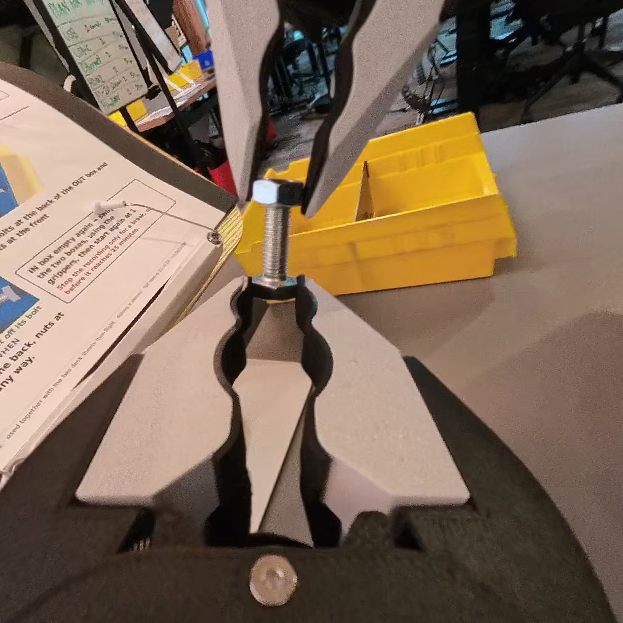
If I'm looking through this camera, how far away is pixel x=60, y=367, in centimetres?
20 cm
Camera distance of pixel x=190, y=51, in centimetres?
396 cm
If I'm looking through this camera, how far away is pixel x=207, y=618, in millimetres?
44 mm
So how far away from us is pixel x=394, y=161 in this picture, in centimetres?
54 cm
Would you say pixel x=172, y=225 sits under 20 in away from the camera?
yes
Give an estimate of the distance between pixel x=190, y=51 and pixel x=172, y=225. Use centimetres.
472 cm
